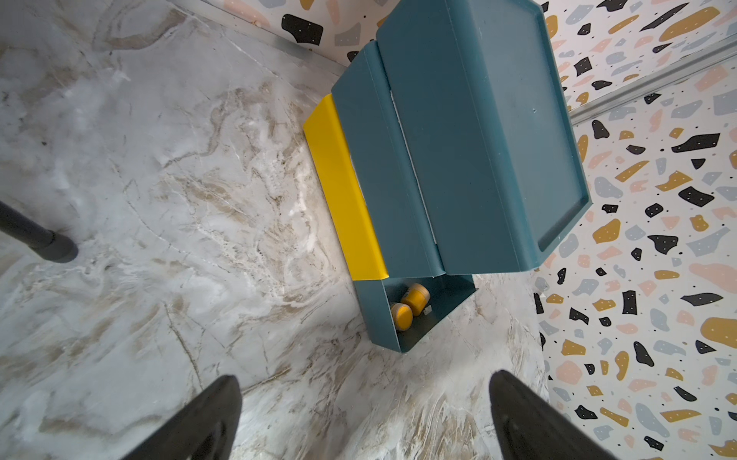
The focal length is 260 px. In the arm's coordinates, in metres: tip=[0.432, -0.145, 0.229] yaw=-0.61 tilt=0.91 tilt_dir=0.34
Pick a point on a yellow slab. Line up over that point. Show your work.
Yellow slab: pixel (323, 131)
Where the gripper would land: (239, 335)
Offset right in the picture ≈ 0.057 m
Offset up in the picture ≈ 0.211 m
Picture right, in the arm's axes = (cos(yaw), sin(yaw)) = (cos(-0.61), sin(-0.61)) = (0.820, -0.573)
Picture up, in the arm's axes = (-sin(yaw), cos(yaw)) = (0.573, 0.820)
Move = offset right * picture right + offset up * picture up = 0.057 * (0.820, -0.573) + 0.211 * (0.573, 0.820) = (0.168, 0.140) m
Goal = tip + move = (0.432, -0.145) + (0.168, 0.140) = (0.600, -0.005) m
Distance to move = sqrt(0.168^2 + 0.140^2) = 0.219 m
Already lined up (within 0.02 m)? 0.219 >= 0.02, so no
